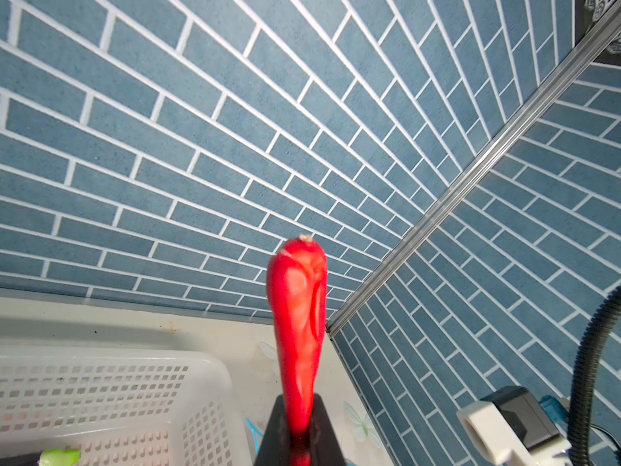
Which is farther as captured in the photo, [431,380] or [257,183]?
[431,380]

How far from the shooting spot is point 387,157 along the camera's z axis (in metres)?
0.546

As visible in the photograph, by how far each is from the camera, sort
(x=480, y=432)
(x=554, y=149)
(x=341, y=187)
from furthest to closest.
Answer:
1. (x=554, y=149)
2. (x=341, y=187)
3. (x=480, y=432)

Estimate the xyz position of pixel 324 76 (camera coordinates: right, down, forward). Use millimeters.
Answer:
(18, -210, 398)

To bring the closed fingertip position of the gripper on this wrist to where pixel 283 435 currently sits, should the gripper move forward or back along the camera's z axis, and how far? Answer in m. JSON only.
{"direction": "back", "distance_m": 0.022}

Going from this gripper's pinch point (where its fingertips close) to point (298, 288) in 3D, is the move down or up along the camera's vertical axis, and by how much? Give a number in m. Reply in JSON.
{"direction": "up", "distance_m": 0.045}

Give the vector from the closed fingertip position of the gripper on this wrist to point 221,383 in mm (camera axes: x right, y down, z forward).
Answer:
(-117, 135, 248)

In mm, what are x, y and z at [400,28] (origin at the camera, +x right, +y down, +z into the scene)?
(128, -273, 407)

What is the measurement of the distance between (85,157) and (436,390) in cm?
78.3

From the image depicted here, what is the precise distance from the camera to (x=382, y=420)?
26.41 inches

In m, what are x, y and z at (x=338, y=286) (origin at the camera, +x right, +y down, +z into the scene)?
(0.076, 0.149, 0.752)

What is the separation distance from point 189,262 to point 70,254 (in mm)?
171

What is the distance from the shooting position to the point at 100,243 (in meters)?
0.385

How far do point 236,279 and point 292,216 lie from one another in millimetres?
180

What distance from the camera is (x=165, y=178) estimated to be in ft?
1.235

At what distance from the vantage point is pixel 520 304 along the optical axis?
0.555m

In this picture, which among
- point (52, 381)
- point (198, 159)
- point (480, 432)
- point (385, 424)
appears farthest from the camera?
point (385, 424)

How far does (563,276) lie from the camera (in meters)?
0.526

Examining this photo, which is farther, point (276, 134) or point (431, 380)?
point (431, 380)

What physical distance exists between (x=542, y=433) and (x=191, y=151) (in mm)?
448

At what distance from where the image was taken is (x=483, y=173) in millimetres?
676

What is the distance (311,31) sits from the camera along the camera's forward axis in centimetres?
35.7

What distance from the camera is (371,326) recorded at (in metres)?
0.768

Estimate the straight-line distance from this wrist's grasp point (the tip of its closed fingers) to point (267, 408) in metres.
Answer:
0.455

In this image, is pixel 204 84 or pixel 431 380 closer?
pixel 204 84

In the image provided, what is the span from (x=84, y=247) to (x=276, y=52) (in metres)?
0.383

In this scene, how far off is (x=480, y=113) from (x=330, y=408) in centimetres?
67.8
